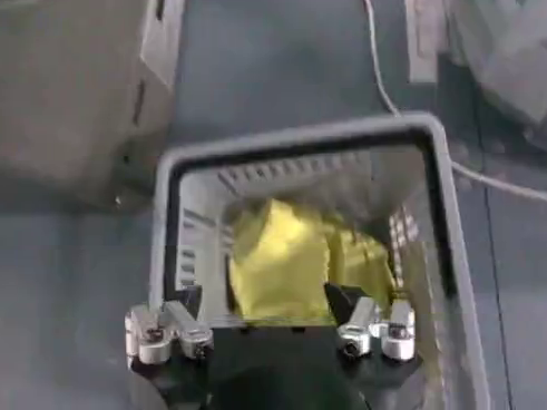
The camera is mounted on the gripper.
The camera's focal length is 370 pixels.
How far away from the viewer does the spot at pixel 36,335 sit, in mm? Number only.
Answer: 646
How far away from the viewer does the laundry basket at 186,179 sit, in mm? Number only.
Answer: 429
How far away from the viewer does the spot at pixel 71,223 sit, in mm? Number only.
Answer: 686
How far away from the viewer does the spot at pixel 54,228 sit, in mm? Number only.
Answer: 694
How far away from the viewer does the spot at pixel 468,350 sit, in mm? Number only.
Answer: 299
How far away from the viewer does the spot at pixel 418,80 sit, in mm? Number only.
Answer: 621
